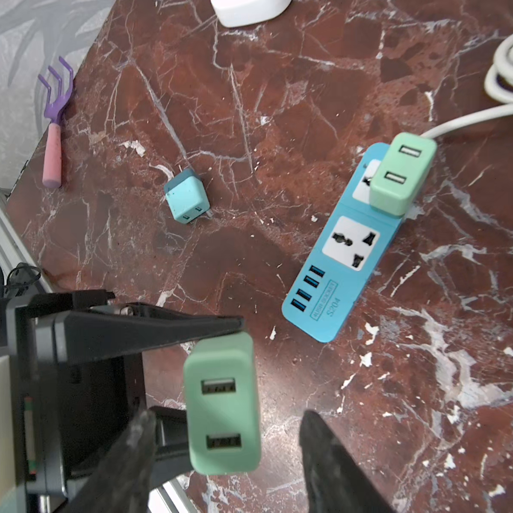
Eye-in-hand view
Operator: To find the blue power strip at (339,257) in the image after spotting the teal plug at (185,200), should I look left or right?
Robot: right
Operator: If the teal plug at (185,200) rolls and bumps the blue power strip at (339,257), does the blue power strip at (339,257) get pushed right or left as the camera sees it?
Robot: right
